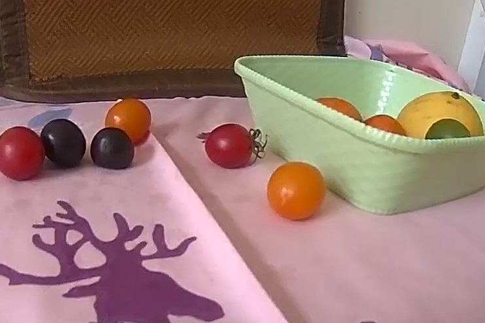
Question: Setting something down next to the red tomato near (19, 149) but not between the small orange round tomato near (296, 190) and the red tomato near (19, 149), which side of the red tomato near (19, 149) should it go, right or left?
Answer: left

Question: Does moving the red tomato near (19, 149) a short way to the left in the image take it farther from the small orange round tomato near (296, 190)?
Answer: yes

